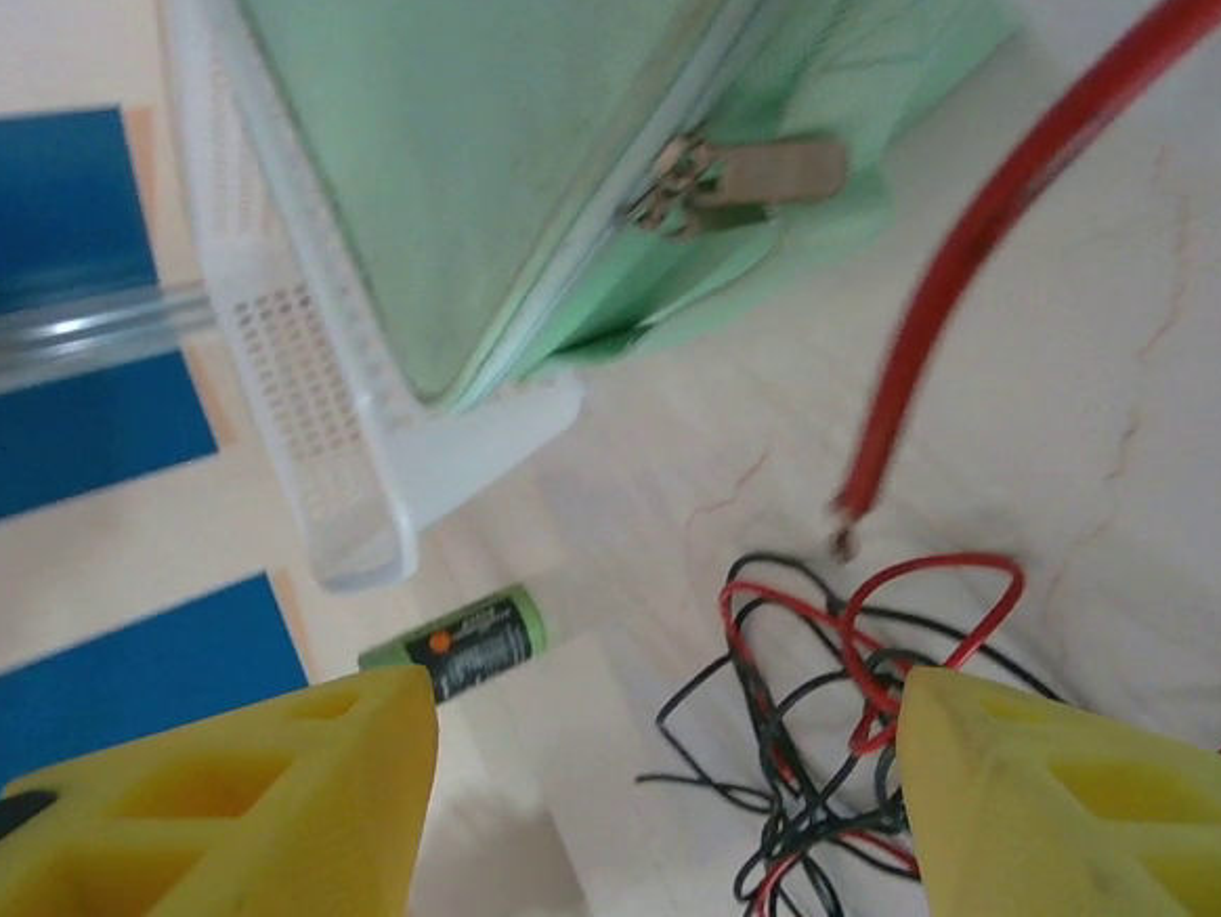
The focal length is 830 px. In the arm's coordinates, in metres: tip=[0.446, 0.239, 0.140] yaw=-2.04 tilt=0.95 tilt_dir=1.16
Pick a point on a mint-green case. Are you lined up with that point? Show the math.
Mint-green case: pixel (489, 72)
Going straight down, the gripper lands at: (1202, 404)
Gap right in the image ~ -0.115 m
Gap up in the image ~ 0.053 m
Image right, in the arm's axes = (cos(yaw), sin(yaw)) = (cos(-2.04), sin(-2.04)) = (-0.452, -0.892)
Image up, in the arm's axes = (-sin(yaw), cos(yaw)) = (0.892, -0.452)
Move = gap right * image right + gap up * image up = -0.115 * (-0.452, -0.892) + 0.053 * (0.892, -0.452) = (0.099, 0.079) m
New position = tip + move = (0.446, 0.239) + (0.099, 0.079) = (0.545, 0.318) m
Distance to move = sqrt(0.099**2 + 0.079**2) = 0.127 m
Lined up (within 0.02 m)? 0.127 >= 0.02, so no
